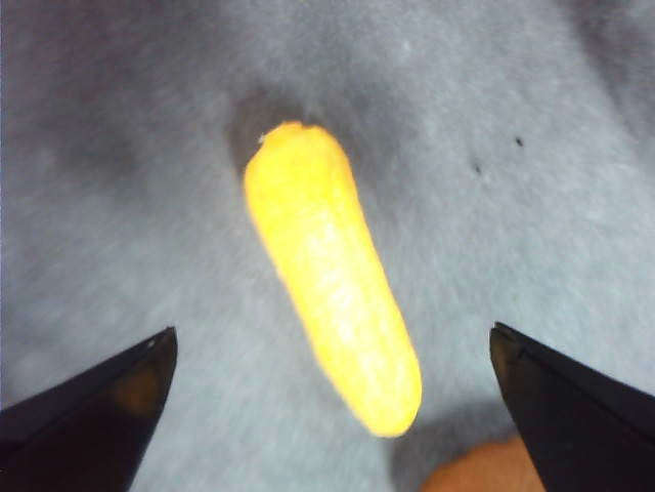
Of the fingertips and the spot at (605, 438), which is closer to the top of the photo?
The fingertips are nearer the top of the photo than the spot at (605, 438).

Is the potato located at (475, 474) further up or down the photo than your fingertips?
The potato located at (475, 474) is further down in the photo.

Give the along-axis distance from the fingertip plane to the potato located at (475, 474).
5.9 centimeters more.

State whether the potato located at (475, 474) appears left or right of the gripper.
right

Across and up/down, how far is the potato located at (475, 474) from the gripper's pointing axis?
It's 6.8 centimeters to the right and 11.1 centimeters down.

